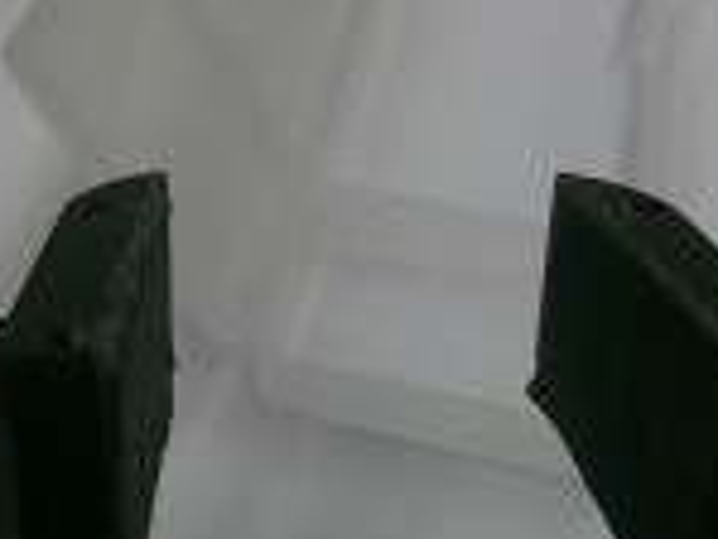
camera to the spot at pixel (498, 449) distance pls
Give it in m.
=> That's 0.203 metres.
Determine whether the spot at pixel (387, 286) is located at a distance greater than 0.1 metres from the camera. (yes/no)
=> yes
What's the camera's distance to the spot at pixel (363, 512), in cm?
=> It's about 19.7 centimetres away.
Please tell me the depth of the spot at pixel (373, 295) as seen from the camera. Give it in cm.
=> Somewhere near 22.4 centimetres.
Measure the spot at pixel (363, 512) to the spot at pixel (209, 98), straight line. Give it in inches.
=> Around 3.2 inches, point to point.
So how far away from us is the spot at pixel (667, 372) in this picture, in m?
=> It's 0.084 metres away.
